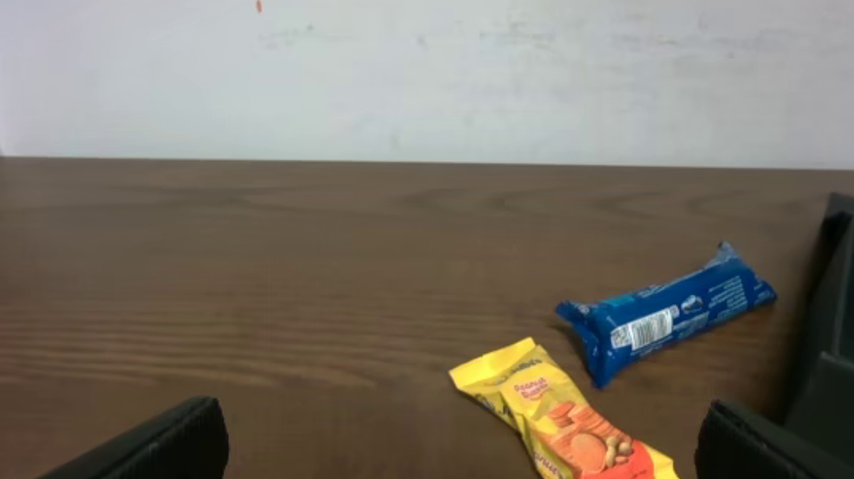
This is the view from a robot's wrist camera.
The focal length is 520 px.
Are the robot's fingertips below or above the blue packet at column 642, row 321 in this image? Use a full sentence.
The robot's fingertips appear below the blue packet at column 642, row 321 in the image.
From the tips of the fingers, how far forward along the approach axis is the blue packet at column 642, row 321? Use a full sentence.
The gripper's remaining advance to be level with the blue packet at column 642, row 321 is 0.191 m.
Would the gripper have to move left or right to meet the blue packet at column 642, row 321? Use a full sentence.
From the hand's current position, the blue packet at column 642, row 321 is to the right.
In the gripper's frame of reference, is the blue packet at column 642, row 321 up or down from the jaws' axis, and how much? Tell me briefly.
Go 0.109 m down.
